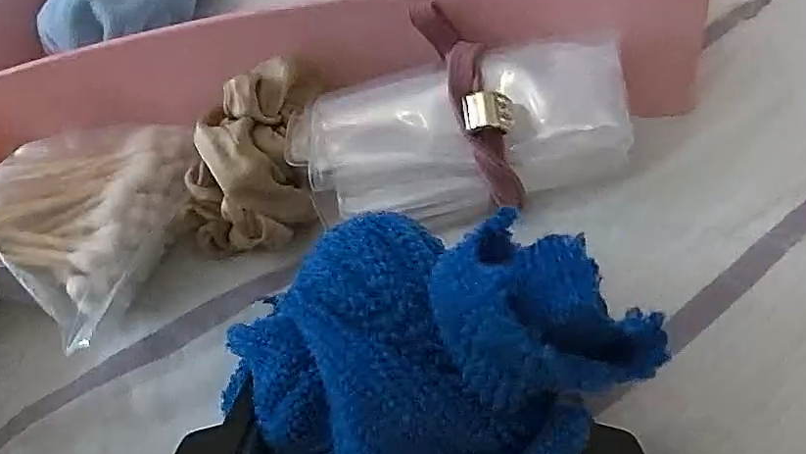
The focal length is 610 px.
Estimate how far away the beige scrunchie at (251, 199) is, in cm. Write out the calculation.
True span ≈ 5.0 cm
Opposite edges: (249, 250), (256, 68)
Apparent span = √((256 - 249)² + (250 - 68)²) = 182 px
Depth = focal length × true span / apparent span = 610 × 5.0 / 182 = 16.8 cm
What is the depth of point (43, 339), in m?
0.165
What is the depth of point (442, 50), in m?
0.157
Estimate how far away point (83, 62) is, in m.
0.174
